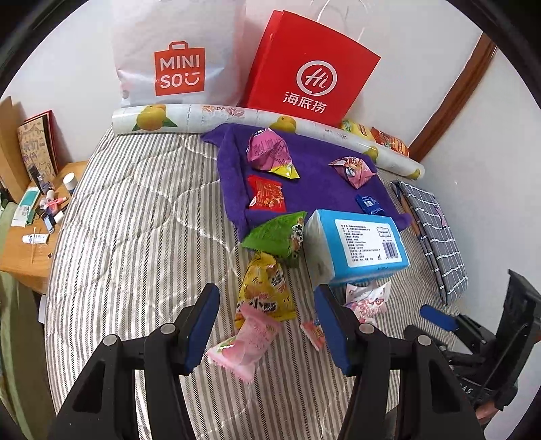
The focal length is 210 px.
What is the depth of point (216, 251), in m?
0.246
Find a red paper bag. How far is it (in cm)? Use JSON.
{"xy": [311, 70], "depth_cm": 30.1}
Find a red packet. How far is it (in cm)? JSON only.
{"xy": [265, 196], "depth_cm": 27.5}
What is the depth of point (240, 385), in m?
0.173
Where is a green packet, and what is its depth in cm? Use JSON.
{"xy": [277, 237], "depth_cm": 21.6}
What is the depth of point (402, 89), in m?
0.434
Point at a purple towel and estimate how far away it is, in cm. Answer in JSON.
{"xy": [311, 169], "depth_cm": 38.8}
